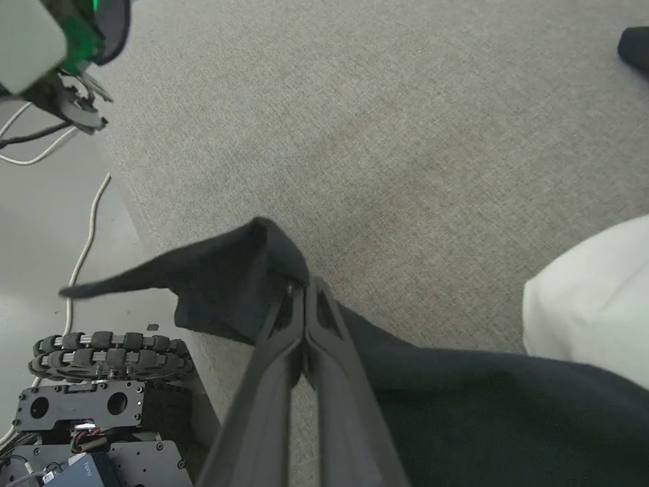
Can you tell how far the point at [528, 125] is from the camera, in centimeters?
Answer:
19.3
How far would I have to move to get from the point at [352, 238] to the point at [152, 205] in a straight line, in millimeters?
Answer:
148
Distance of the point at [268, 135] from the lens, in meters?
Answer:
0.227
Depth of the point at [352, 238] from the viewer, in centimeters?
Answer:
18.7
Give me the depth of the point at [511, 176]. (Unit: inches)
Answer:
7.2
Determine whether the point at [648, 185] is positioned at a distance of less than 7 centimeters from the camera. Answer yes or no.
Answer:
No
